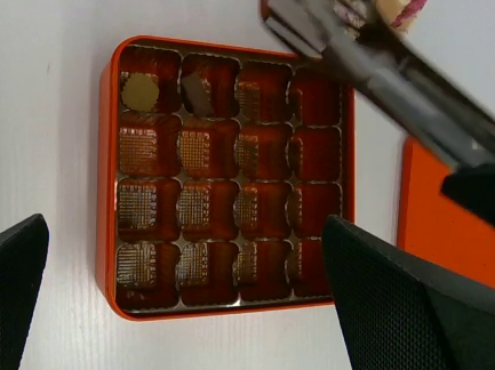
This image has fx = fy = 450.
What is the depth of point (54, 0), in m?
0.318
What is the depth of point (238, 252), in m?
0.336
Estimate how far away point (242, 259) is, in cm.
33.7
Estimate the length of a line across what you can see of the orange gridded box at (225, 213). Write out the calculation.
Real size: about 17.8 cm
Endpoints: (223, 312), (229, 47)
Size in the image = sqrt((229 - 223)^2 + (312 - 47)^2) = 265 px
